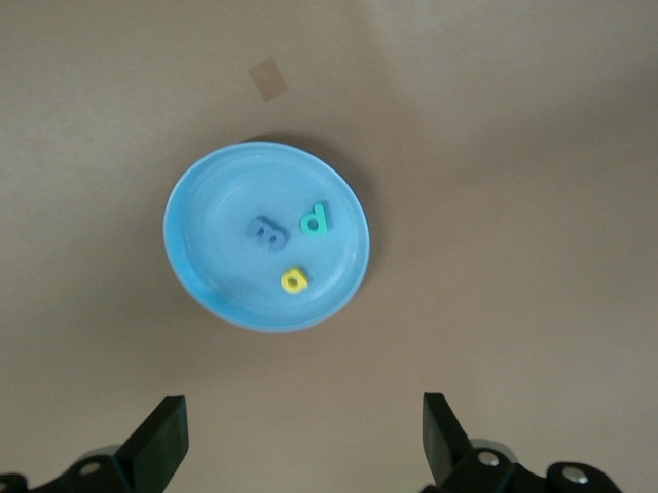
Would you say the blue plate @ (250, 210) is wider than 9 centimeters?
Yes.

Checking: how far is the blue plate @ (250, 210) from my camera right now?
38.9 centimeters.

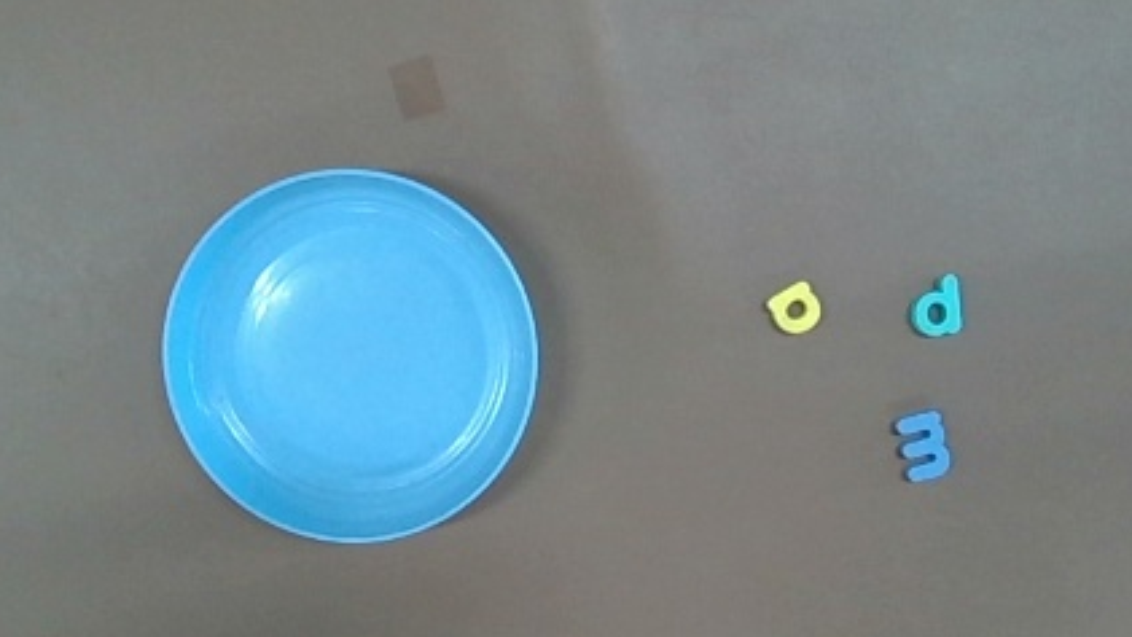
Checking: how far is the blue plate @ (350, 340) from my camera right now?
56.6 centimeters.

